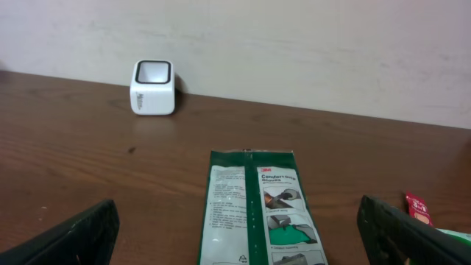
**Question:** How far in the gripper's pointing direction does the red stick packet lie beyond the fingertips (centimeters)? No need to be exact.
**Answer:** 19 centimetres

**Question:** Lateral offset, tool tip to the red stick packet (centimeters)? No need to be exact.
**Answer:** Right 26 centimetres

